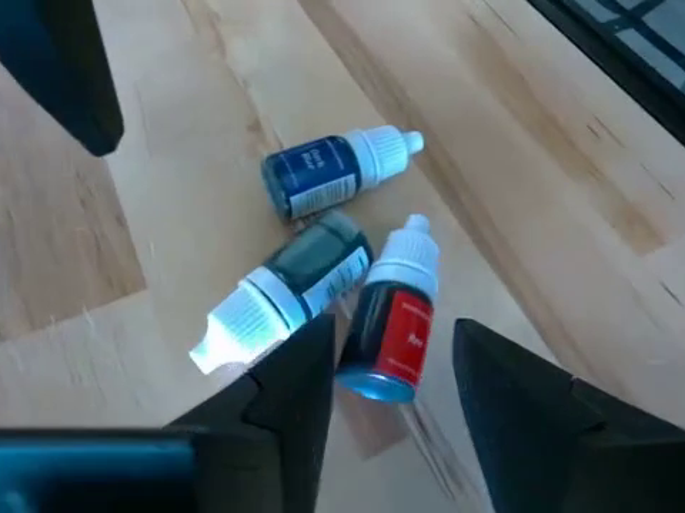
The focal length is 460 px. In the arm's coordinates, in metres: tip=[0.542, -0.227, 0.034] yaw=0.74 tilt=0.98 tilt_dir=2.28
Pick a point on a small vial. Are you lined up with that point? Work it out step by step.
Small vial: pixel (337, 166)
Spot straight below the gripper: (403, 340)
Offset right in the picture ≈ -0.017 m
Offset up in the picture ≈ 0.048 m
Picture right, in the arm's axes = (cos(yaw), sin(yaw)) = (cos(0.74), sin(0.74)) = (0.738, 0.674)
Picture up, in the arm's axes = (-sin(yaw), cos(yaw)) = (-0.674, 0.738)
Move = offset right × picture right + offset up × picture up = -0.017 × (0.738, 0.674) + 0.048 × (-0.674, 0.738) = (-0.045, 0.024) m
New position = tip + move = (0.542, -0.227) + (-0.045, 0.024) = (0.497, -0.203) m
Length of the move = √((-0.045)² + 0.024²) = 0.051 m
Lined up (within 0.02 m)? 0.051 ≥ 0.02, so no
